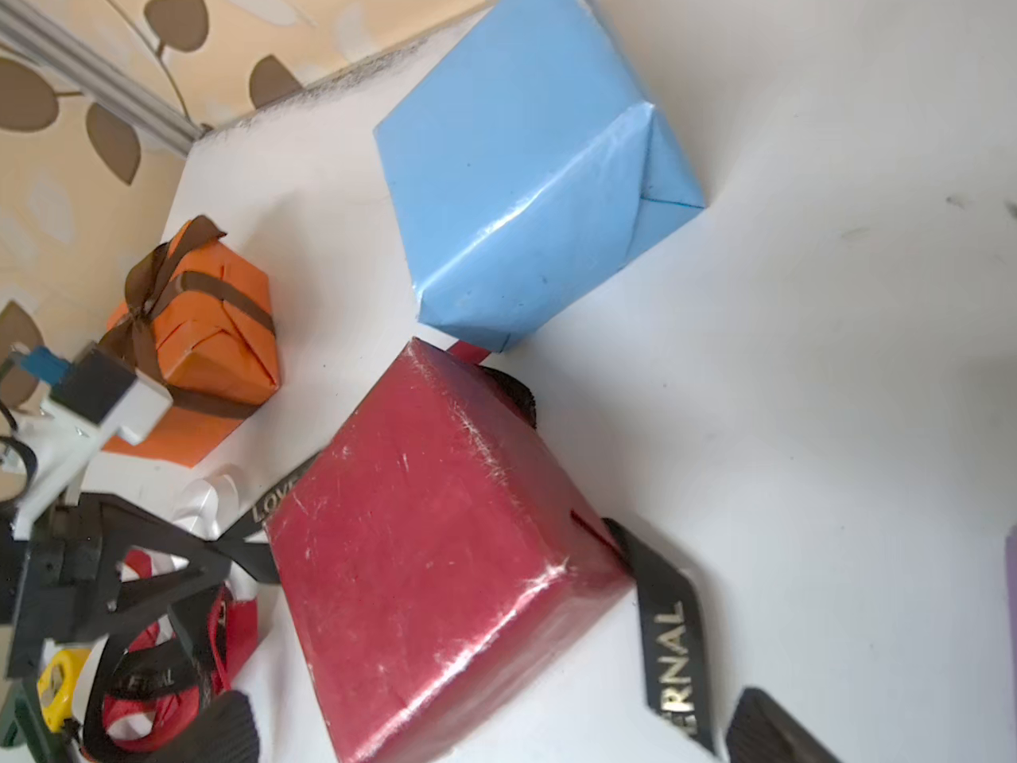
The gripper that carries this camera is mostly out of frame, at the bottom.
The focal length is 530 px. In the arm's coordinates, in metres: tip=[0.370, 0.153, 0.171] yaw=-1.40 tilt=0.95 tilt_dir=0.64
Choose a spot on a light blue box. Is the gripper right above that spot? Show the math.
Light blue box: pixel (533, 157)
Spot straight below the gripper: (693, 672)
Offset right in the picture ≈ -0.028 m
Offset up in the picture ≈ 0.202 m
Picture right, in the arm's axes = (cos(yaw), sin(yaw)) = (cos(-1.40), sin(-1.40)) = (0.170, -0.985)
Picture up, in the arm's axes = (-sin(yaw), cos(yaw)) = (0.985, 0.170)
Move = offset right × picture right + offset up × picture up = -0.028 × (0.170, -0.985) + 0.202 × (0.985, 0.170) = (0.194, 0.062) m
Goal = tip + move = (0.370, 0.153) + (0.194, 0.062) = (0.564, 0.215) m
Distance to move = √(0.194² + 0.062²) = 0.204 m
Lined up (within 0.02 m)? 0.204 ≥ 0.02, so no
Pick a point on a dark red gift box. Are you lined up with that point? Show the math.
Dark red gift box: pixel (448, 562)
Spot straight below the gripper: (693, 672)
Offset right in the picture ≈ -0.073 m
Offset up in the picture ≈ 0.038 m
Picture right, in the arm's axes = (cos(yaw), sin(yaw)) = (cos(-1.40), sin(-1.40)) = (0.170, -0.985)
Picture up, in the arm's axes = (-sin(yaw), cos(yaw)) = (0.985, 0.170)
Move = offset right × picture right + offset up × picture up = -0.073 × (0.170, -0.985) + 0.038 × (0.985, 0.170) = (0.025, 0.078) m
Goal = tip + move = (0.370, 0.153) + (0.025, 0.078) = (0.395, 0.231) m
Distance to move = √(0.025² + 0.078²) = 0.082 m
Lined up (within 0.02 m)? 0.082 ≥ 0.02, so no
